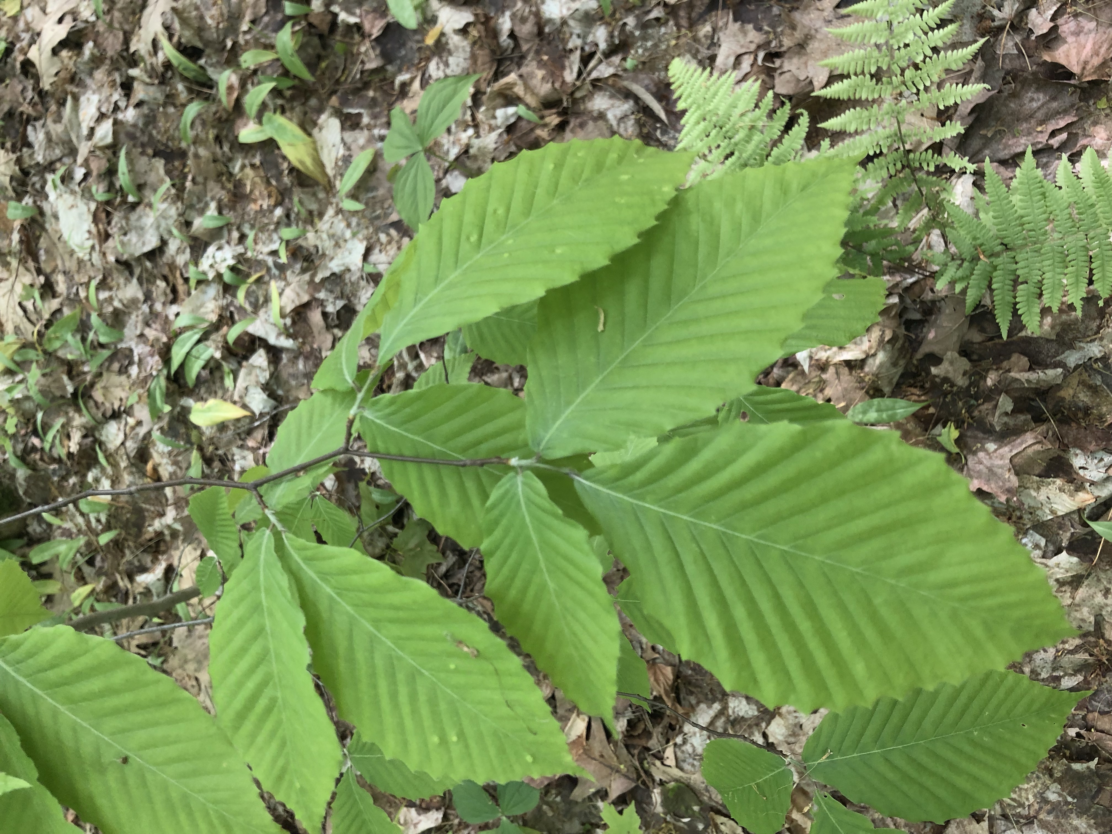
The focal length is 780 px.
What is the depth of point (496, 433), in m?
0.23
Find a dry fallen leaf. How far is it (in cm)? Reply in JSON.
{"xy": [996, 464], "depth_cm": 41.2}
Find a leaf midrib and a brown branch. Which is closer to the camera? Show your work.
Leaf midrib: pixel (773, 545), depth ≈ 17.6 cm
Brown branch: pixel (135, 609), depth ≈ 37.6 cm
Compare the depths: 17.6 < 37.6
Answer: leaf midrib
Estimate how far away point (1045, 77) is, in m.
0.41
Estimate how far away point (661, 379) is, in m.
0.19
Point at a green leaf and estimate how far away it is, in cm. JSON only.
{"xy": [821, 563], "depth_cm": 17.2}
